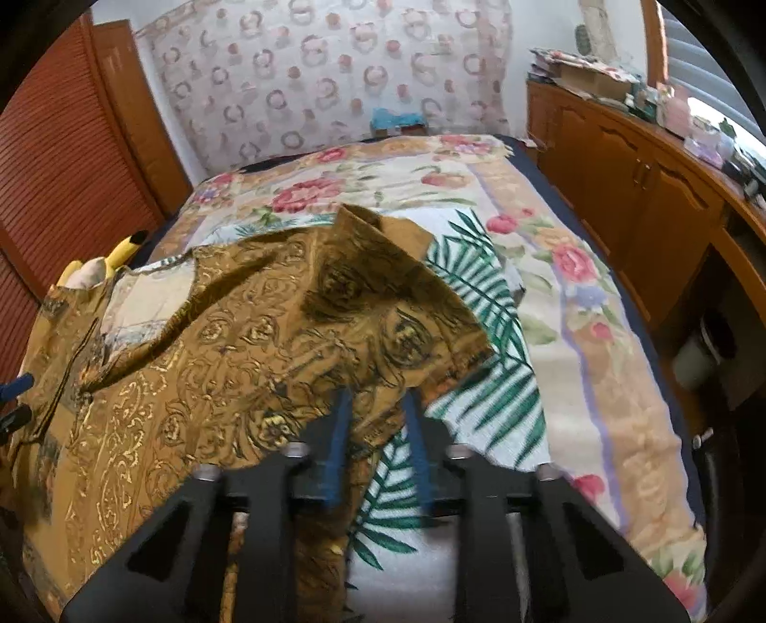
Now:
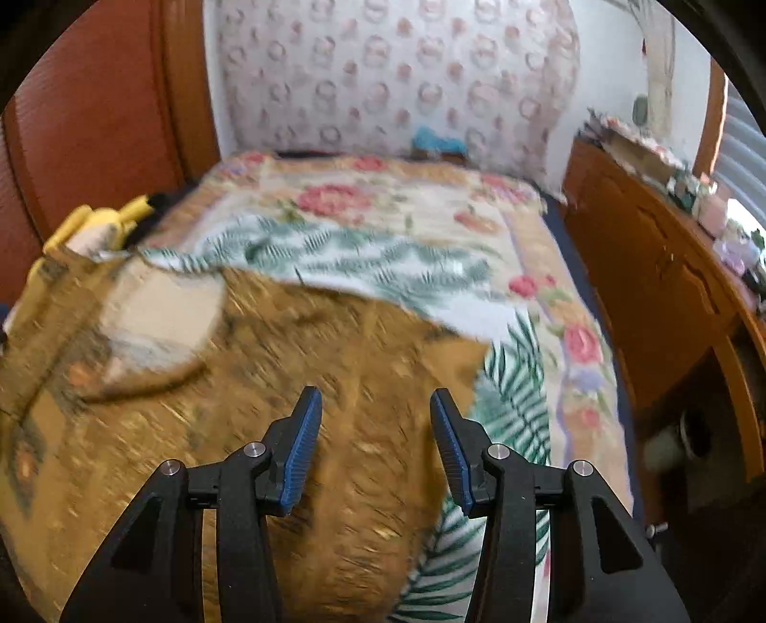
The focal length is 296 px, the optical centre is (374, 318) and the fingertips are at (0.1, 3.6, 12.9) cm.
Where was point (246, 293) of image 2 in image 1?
[212, 262]
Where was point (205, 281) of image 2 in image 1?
[180, 266]
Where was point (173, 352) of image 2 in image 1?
[157, 326]
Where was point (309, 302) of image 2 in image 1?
[262, 249]
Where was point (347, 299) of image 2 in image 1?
[292, 235]
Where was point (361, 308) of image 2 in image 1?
[303, 238]
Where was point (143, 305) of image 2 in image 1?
[132, 304]
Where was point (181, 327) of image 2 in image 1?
[163, 306]
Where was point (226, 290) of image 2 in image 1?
[197, 266]
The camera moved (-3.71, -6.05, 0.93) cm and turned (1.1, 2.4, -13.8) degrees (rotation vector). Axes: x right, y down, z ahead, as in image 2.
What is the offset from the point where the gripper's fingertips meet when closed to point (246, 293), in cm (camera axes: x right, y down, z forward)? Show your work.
Same point in image 1: (212, 262)
Lens distortion: too large to triangulate
Depth by eye ≈ 21.6 cm
Right of the camera ≈ -10.0 cm
Down from the camera ≈ -1.9 cm
Offset = (right, down, depth) - fingertips = (-10.0, -1.9, 21.6) - (0.1, 3.6, 12.9) = (-10.1, -5.5, 8.7) cm
Would closing now pinch that exact spot? no
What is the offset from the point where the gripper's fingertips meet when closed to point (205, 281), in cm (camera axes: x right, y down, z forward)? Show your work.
Same point in image 1: (180, 266)
Lens distortion: too large to triangulate
Depth by eye ≈ 23.5 cm
Right of the camera ≈ -15.3 cm
Down from the camera ≈ -3.3 cm
Offset = (right, down, depth) - fingertips = (-15.3, -3.3, 23.5) - (0.1, 3.6, 12.9) = (-15.4, -6.9, 10.6) cm
Would closing now pinch that exact spot? no
